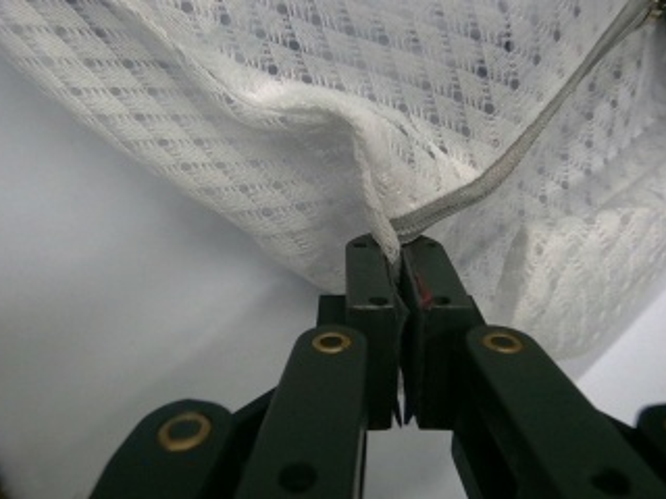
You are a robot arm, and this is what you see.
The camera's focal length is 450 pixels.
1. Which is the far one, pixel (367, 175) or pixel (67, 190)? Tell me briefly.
Pixel (67, 190) is deeper.
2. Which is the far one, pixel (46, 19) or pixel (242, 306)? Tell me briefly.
Pixel (242, 306) is deeper.
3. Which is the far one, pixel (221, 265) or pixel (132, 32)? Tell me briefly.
Pixel (221, 265) is deeper.
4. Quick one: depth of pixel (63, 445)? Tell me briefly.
I'd estimate 108 mm.
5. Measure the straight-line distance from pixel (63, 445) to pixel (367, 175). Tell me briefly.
Roughly 95 mm.
